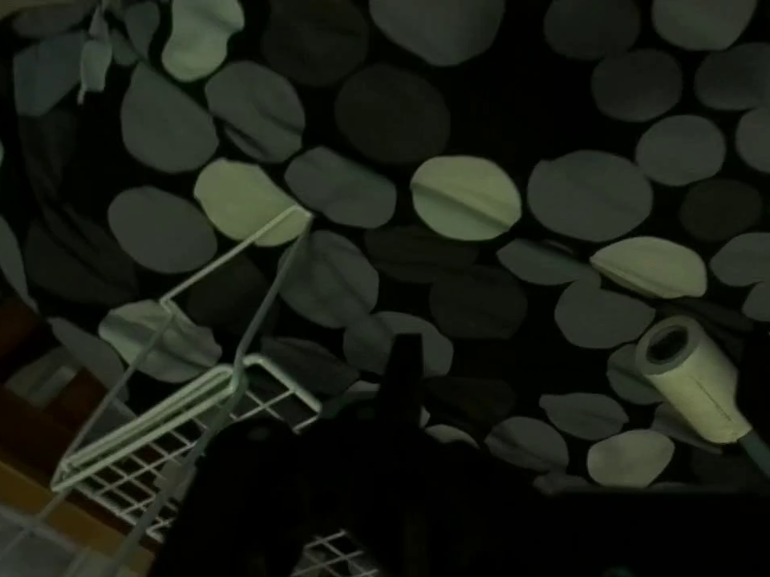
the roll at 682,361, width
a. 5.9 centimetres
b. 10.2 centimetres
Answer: a
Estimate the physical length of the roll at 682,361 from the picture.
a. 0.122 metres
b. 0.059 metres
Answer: a
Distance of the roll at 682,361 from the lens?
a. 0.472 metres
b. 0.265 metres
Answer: a
